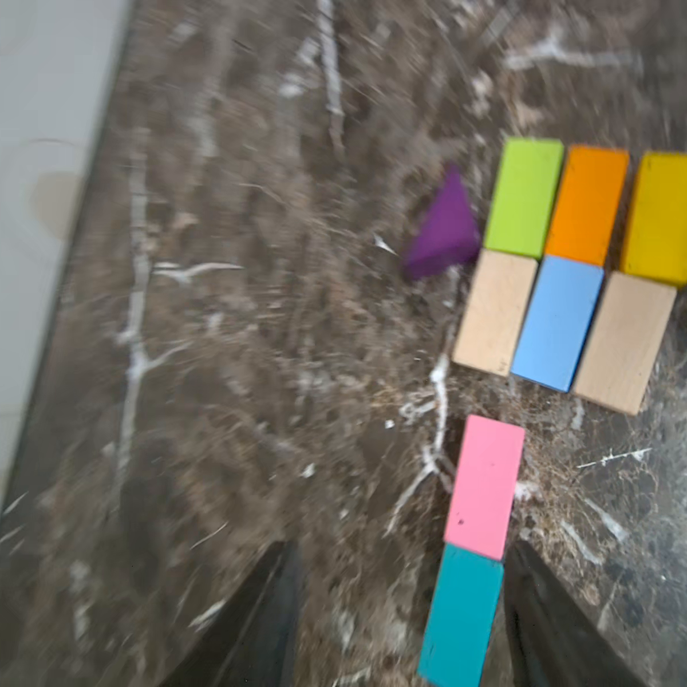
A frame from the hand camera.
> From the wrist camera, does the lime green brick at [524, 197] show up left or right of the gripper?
right
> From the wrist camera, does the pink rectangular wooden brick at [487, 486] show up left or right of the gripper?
right
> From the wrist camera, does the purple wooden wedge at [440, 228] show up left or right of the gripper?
right
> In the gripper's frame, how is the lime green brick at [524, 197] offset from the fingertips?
6.7 cm right, then 6.1 cm up, then 15.5 cm forward
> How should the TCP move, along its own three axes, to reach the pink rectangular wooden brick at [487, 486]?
4.4 cm right, then 5.8 cm down, then 7.8 cm forward
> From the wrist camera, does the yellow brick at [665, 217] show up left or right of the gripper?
right
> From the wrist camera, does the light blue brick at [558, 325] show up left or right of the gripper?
right
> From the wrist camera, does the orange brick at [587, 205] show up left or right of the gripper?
right
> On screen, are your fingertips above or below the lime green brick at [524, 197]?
below
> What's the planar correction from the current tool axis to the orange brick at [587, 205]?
9.7 cm right, then 5.8 cm up
